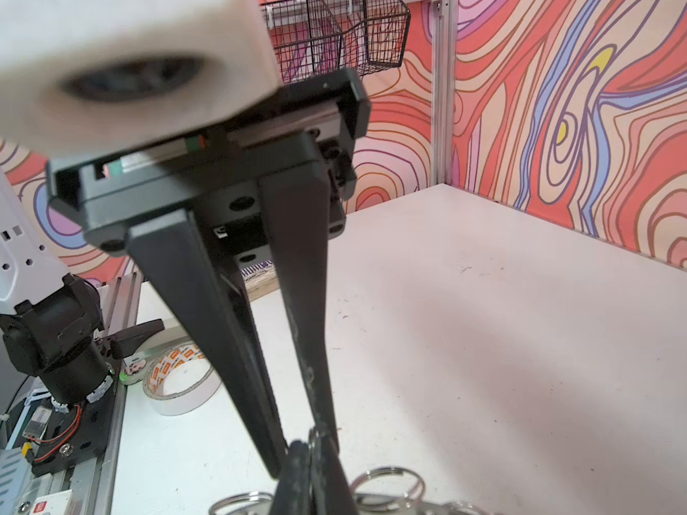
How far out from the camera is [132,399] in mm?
396

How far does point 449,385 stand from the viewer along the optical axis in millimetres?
377

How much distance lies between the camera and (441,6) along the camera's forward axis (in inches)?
28.75

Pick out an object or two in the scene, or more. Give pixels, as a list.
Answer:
- key ring [414, 514]

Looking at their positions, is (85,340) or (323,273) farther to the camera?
(85,340)

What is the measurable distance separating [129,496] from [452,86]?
86.8 centimetres

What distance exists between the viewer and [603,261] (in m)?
0.540

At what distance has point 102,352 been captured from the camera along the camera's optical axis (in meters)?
0.435

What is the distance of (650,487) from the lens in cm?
28.7

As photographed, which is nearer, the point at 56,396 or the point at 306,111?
the point at 306,111

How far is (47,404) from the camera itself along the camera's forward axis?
37.5 centimetres

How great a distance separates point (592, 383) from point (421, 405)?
16.8 centimetres

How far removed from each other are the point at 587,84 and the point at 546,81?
68 millimetres

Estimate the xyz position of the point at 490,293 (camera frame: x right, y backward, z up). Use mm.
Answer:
(201, -503, -47)

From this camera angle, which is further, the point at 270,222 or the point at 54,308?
the point at 54,308

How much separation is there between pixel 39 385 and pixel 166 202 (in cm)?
50.6

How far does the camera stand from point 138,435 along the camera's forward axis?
1.160ft

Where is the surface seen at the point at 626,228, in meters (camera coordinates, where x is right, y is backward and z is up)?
(0.432, -0.582, 0.042)
